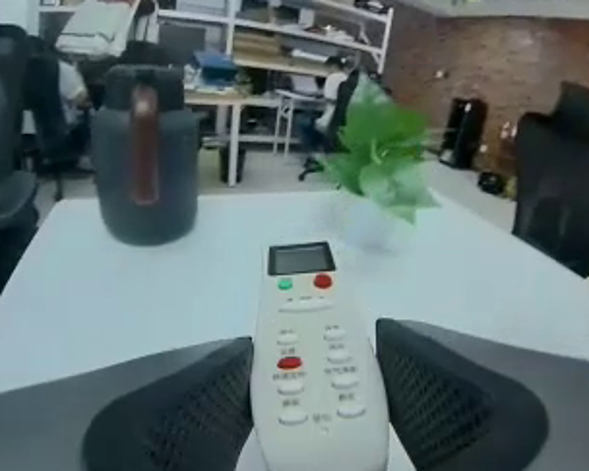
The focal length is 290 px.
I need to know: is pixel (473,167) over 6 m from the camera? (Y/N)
N

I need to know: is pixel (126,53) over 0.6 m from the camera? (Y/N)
Y

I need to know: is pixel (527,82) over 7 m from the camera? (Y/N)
N

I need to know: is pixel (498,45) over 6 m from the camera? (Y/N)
N

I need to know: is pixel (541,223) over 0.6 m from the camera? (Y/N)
Y

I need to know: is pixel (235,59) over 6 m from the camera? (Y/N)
N

